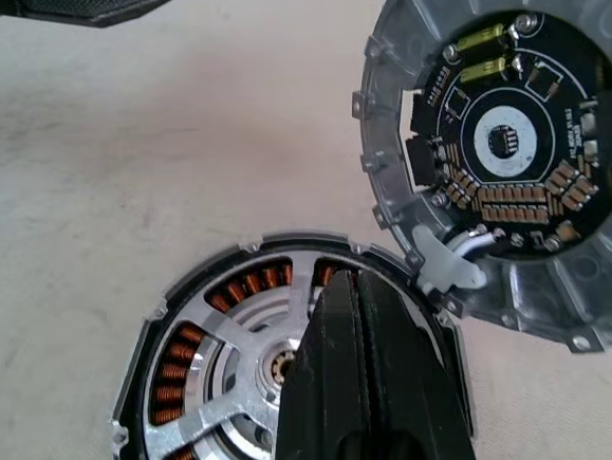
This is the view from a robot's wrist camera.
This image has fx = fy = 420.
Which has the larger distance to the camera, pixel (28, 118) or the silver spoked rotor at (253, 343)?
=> pixel (28, 118)
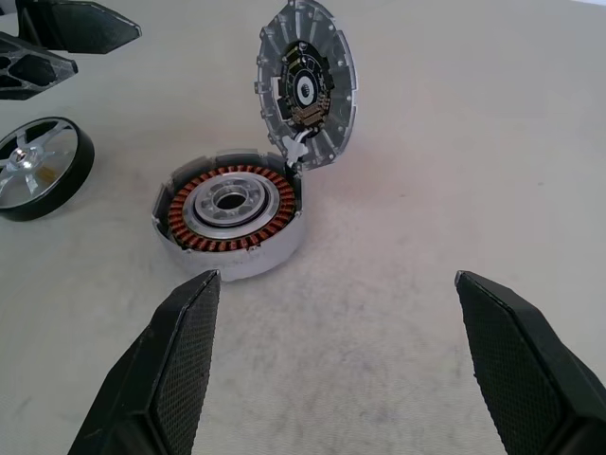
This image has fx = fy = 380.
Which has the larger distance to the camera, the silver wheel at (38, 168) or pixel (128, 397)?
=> silver wheel at (38, 168)
